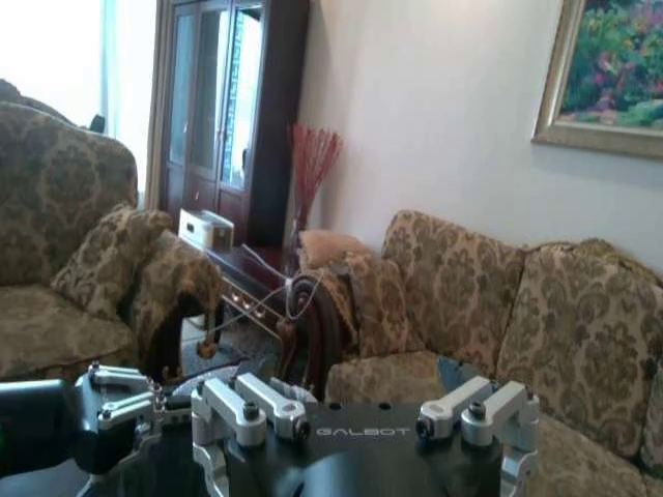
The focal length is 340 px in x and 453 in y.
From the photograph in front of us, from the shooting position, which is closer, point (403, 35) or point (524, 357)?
point (524, 357)

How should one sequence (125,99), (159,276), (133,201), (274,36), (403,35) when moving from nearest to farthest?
(159,276) → (133,201) → (403,35) → (274,36) → (125,99)

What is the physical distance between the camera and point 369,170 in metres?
2.50

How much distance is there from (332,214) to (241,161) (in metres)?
0.83

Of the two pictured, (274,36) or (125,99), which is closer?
(274,36)

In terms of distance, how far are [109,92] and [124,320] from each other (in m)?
2.75

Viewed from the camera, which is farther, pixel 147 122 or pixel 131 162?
pixel 147 122

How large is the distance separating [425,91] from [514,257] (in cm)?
103.1

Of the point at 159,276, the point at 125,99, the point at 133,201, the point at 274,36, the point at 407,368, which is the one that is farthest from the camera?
the point at 125,99

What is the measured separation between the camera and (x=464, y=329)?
5.657ft

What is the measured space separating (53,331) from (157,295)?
0.34 m

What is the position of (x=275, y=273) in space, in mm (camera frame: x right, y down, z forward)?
(-373, 91, 2126)

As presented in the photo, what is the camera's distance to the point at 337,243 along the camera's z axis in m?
2.19

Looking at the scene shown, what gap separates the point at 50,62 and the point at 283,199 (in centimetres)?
228.9

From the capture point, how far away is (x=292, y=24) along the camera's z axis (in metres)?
2.70

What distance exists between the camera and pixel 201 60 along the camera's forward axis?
3220mm

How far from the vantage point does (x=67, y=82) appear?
3.11 m

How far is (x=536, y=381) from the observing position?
151.7cm

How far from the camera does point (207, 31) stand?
3.17 metres

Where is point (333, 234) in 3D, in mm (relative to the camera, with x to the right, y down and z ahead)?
(-8, -103, 2308)

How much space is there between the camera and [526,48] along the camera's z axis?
6.101ft

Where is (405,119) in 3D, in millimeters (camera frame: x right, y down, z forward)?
(492, -698, 2321)

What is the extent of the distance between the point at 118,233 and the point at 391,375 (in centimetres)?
124.9
